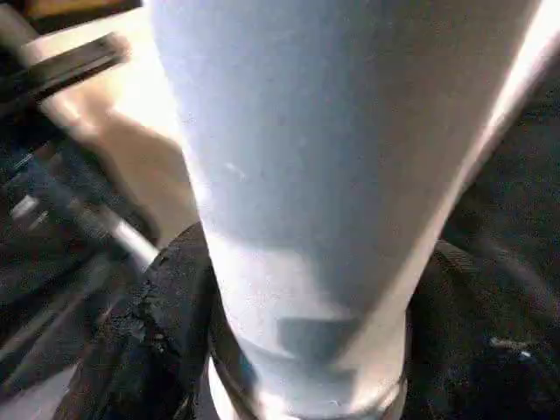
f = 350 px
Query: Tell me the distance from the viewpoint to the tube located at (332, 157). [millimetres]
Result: 46mm
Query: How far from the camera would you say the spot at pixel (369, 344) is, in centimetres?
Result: 7cm
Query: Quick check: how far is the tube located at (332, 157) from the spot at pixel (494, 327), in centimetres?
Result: 5cm
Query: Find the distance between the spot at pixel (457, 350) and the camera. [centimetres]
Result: 7cm
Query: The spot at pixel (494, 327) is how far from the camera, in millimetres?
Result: 69mm
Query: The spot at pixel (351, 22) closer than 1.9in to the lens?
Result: yes
